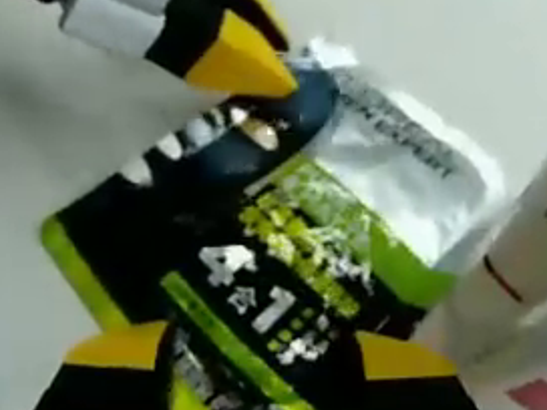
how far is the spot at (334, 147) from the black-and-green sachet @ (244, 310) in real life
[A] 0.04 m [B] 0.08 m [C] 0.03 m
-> [B] 0.08 m
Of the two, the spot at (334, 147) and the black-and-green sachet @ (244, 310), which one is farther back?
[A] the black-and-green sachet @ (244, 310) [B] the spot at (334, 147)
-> [B] the spot at (334, 147)
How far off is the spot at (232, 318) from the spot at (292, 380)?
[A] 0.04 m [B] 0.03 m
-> [B] 0.03 m
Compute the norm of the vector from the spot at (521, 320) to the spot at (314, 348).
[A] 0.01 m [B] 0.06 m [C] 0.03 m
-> [B] 0.06 m
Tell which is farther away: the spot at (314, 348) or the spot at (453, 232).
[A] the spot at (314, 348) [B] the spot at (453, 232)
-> [B] the spot at (453, 232)
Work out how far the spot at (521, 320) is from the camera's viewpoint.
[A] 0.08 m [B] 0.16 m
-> [A] 0.08 m
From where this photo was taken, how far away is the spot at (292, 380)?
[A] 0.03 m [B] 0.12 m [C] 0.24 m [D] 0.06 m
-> [B] 0.12 m
